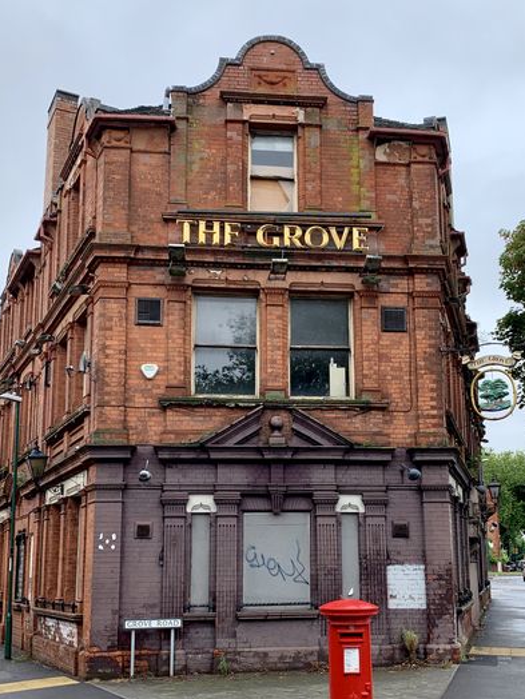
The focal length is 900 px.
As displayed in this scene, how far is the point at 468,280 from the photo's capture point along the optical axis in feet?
85.2

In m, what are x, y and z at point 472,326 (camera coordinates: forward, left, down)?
(27.47, -6.35, -0.71)

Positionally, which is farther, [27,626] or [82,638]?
[27,626]

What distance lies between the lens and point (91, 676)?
48.2 ft

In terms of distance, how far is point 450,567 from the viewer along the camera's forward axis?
15669 millimetres

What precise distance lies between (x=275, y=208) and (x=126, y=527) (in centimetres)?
656

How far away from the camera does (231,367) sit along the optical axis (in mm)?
16586

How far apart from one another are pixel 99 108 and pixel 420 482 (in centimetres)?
914

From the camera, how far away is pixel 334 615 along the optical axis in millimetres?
8357

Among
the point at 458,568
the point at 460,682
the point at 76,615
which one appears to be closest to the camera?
the point at 460,682

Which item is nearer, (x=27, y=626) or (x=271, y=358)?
(x=271, y=358)

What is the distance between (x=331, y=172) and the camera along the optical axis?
1730 cm

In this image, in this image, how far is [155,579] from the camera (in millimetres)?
15257

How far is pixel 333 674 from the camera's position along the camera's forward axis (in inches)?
324

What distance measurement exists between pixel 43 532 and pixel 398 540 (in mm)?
8931

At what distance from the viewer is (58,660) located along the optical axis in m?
16.9

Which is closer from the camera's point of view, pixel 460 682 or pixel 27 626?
pixel 460 682

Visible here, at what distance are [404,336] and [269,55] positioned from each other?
6.06 meters

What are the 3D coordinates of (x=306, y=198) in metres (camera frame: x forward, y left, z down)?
(17.11, -0.83, -2.85)

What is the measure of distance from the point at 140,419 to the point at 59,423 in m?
4.43

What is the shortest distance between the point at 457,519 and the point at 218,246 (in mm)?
8603

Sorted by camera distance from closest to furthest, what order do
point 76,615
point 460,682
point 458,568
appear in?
point 460,682 → point 76,615 → point 458,568

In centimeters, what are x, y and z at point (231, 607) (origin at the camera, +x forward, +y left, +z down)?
(1517, 52, 438)
